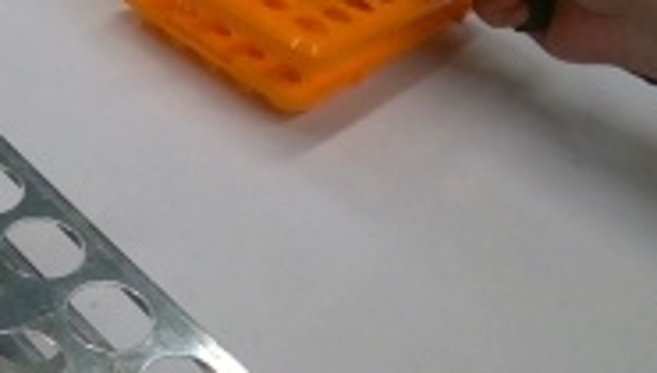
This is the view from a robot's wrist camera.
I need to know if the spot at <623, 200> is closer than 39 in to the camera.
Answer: yes
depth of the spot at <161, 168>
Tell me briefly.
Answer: 12.5 in from the camera.
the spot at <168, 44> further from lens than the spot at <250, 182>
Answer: yes
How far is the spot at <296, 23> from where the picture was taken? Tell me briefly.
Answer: About 14.1 in.
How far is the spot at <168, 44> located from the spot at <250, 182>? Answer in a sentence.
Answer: I get 4.2 in.
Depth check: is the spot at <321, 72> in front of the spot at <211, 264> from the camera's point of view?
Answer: no
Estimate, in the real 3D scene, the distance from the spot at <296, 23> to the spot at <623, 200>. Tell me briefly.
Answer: Approximately 7.7 in.
